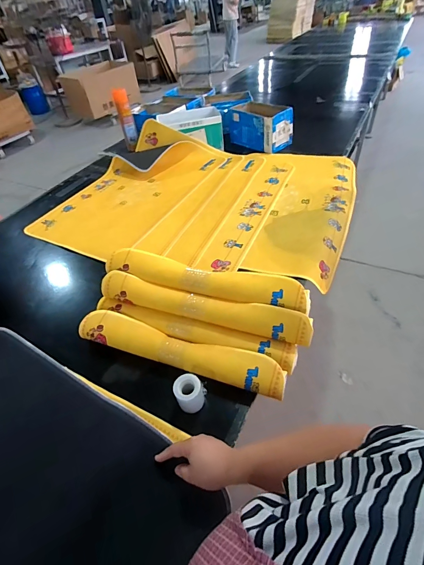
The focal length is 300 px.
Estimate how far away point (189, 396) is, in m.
0.585
